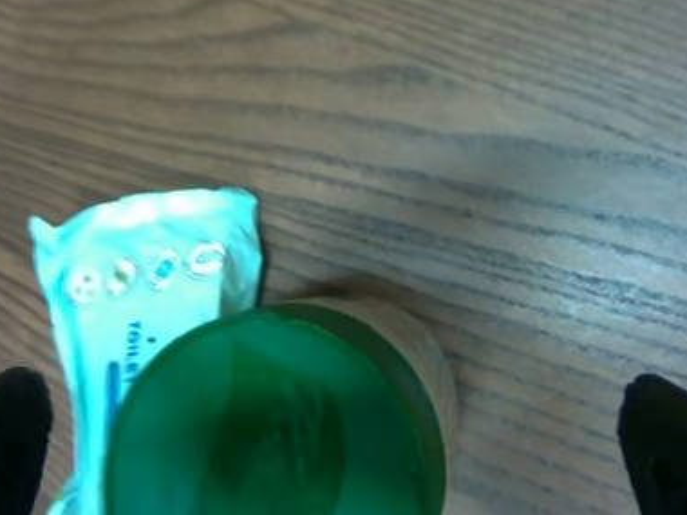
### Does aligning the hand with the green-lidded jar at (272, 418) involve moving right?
Nope

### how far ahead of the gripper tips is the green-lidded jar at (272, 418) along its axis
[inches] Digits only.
0.4

